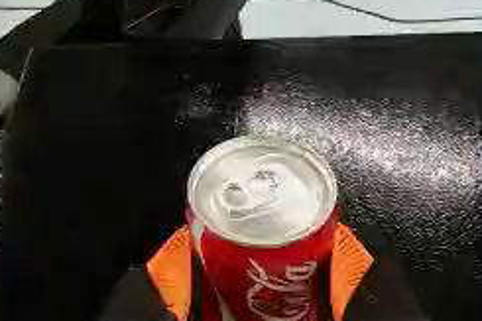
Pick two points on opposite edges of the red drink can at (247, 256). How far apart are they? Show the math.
Physical size ≈ 4.9 cm
Edges: (197, 256), (329, 256)
Size in pixels = 329 - 197 = 132 px
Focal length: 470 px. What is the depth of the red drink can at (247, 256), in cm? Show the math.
Distance from the camera = focal length × physical size / size in pixels = 470 × 4.9 / 132 = 17.4 cm
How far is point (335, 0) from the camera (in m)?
1.929
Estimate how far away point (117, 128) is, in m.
0.335
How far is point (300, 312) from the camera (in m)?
0.193
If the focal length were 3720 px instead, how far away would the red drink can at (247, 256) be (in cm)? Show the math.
Distance from the camera = focal length × physical size / size in pixels = 3720 × 4.9 / 132 = 138.1 cm
